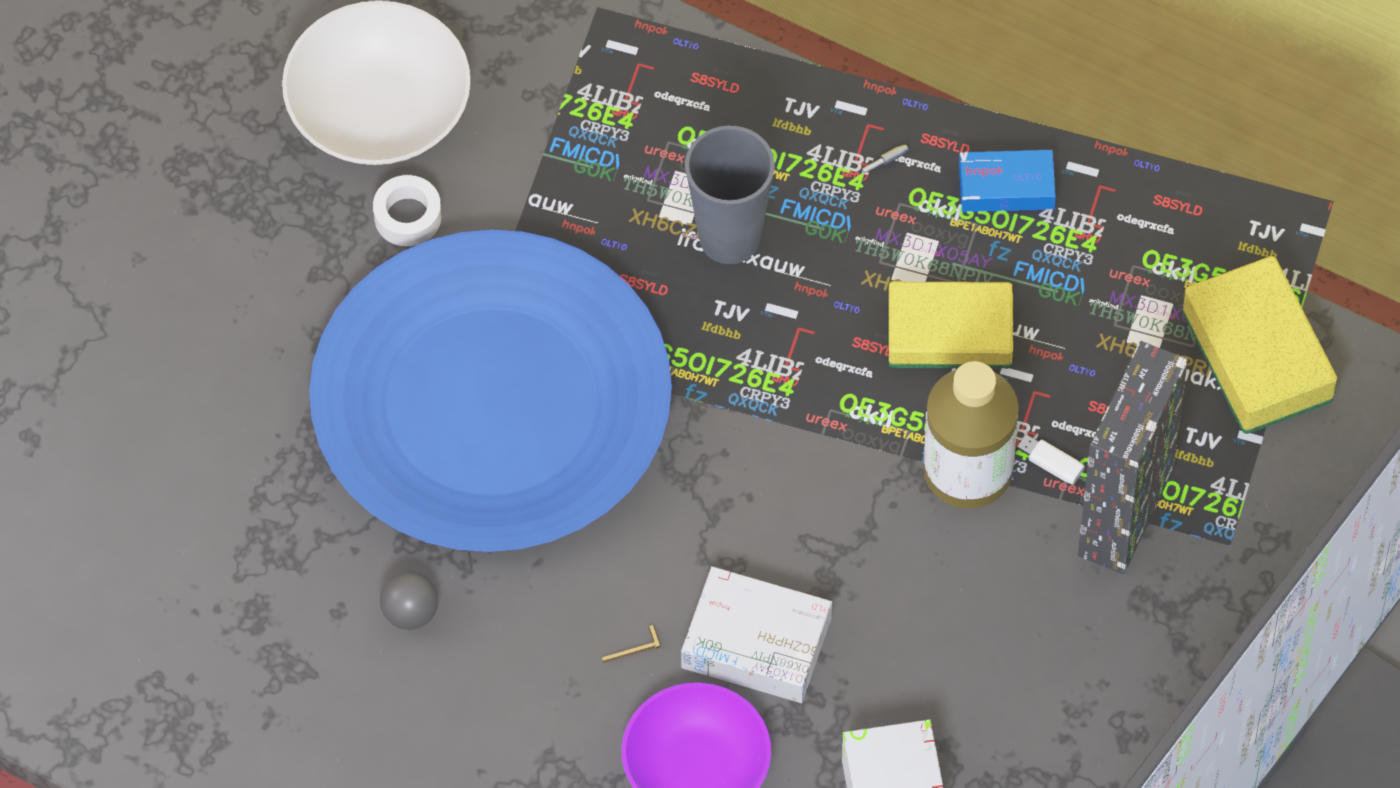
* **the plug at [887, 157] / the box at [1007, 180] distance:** 0.09 metres
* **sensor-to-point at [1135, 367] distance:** 4.49 metres
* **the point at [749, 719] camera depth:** 4.54 metres
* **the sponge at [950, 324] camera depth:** 4.68 metres
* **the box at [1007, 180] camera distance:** 4.74 metres
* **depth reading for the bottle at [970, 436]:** 4.55 metres
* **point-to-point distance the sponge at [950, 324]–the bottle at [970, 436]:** 0.15 metres
